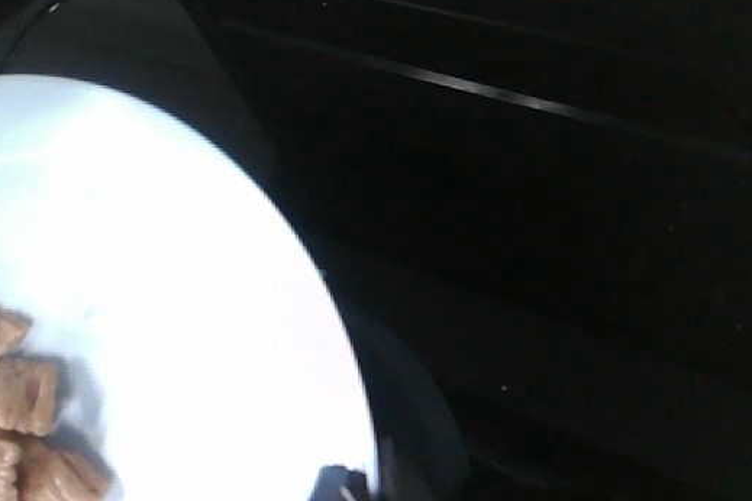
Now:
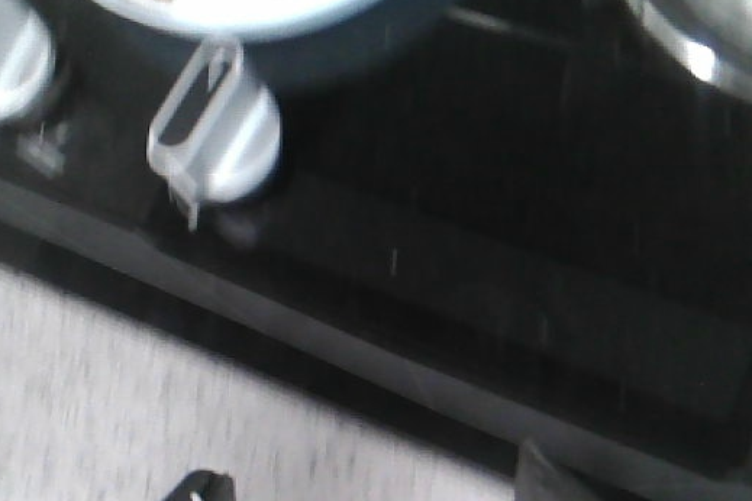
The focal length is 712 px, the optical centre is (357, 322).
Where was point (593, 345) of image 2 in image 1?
out of view
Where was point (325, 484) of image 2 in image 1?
out of view
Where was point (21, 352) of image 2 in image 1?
out of view
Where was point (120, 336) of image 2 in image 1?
out of view
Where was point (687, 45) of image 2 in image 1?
out of view
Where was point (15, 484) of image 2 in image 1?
out of view
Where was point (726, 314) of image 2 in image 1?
out of view
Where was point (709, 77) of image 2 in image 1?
out of view
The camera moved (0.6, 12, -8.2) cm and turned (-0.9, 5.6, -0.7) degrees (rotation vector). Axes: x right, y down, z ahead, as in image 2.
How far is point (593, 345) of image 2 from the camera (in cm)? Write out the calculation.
In image 1: out of view, so can't triangulate
Depth by eye ≈ 22.3 cm
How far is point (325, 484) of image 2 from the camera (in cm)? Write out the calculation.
In image 1: out of view, so can't triangulate
Depth by eye ≈ 23.1 cm
